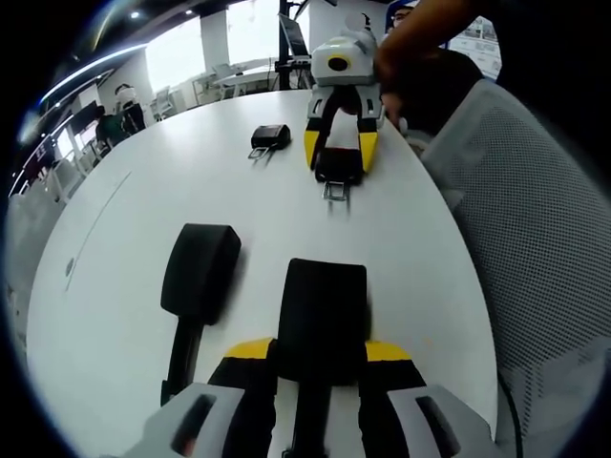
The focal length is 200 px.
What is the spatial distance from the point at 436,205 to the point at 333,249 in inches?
5.49

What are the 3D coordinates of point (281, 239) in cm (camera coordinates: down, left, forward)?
(-0.3, 2.9, 17.3)

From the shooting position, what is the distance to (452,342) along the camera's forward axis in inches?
4.62

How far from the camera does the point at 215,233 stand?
139 mm

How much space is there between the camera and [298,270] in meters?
0.12

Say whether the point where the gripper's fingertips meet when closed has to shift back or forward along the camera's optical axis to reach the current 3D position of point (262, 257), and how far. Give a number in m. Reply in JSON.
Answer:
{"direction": "forward", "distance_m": 0.048}

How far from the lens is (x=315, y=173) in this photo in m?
0.21

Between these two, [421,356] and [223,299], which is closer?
[421,356]

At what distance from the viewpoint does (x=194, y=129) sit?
0.36 m

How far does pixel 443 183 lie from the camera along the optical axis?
23.5 cm

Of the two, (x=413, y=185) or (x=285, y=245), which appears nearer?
(x=285, y=245)

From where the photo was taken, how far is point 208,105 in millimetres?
517

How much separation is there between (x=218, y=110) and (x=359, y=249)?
574 mm

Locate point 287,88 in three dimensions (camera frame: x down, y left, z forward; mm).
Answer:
(-799, 137, 813)

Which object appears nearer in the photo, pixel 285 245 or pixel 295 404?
pixel 295 404

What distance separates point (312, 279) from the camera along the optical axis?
115 millimetres

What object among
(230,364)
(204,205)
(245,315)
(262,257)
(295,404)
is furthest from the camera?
(204,205)

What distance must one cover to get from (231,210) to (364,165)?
0.15 metres

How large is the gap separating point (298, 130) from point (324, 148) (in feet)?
0.42

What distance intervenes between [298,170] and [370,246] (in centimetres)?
13.0

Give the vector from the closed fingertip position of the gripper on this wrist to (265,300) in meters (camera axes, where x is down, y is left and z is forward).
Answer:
(-0.017, 0.039, 0.026)

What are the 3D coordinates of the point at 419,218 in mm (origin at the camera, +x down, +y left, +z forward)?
(-26, -109, 189)

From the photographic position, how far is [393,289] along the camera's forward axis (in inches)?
5.75

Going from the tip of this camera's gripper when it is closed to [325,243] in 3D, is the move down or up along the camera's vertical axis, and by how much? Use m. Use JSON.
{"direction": "up", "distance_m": 0.058}

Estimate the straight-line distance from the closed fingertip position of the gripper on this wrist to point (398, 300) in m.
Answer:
0.07

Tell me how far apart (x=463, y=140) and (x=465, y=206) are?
8.9 centimetres

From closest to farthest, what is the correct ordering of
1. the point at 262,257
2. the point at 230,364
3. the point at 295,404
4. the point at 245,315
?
1. the point at 230,364
2. the point at 295,404
3. the point at 245,315
4. the point at 262,257
